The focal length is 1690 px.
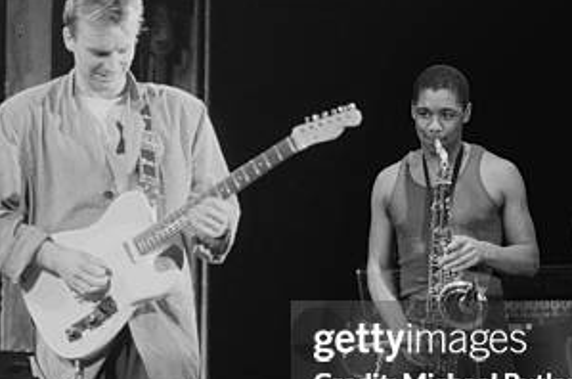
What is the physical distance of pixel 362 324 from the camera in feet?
21.4

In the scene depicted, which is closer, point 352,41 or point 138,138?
point 138,138

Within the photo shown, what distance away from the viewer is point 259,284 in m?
6.84

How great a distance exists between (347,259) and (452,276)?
2.33 ft

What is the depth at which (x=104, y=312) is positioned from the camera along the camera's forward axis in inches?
231

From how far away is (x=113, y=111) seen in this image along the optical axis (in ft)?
20.0

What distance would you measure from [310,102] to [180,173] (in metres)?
1.04

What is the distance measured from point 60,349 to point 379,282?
1292 millimetres

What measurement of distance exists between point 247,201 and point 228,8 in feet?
2.92

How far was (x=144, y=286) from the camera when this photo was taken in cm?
590

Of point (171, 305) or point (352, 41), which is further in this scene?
point (352, 41)

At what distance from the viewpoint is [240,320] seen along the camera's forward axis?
6.81 m

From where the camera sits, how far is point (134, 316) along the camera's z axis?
588 cm

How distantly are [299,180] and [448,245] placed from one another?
82 cm

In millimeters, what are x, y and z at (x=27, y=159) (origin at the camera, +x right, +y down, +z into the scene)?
(-936, -108, 6076)

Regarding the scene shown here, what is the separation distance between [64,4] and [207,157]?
2.95 feet

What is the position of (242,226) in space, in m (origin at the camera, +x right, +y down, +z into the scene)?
(-0.18, 0.15, 6.71)

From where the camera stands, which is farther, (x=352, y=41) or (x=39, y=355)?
(x=352, y=41)

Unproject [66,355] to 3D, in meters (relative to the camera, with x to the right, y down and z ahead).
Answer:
(-0.78, 0.58, 5.92)

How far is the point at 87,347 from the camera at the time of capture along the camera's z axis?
5.88 m

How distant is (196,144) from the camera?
609cm
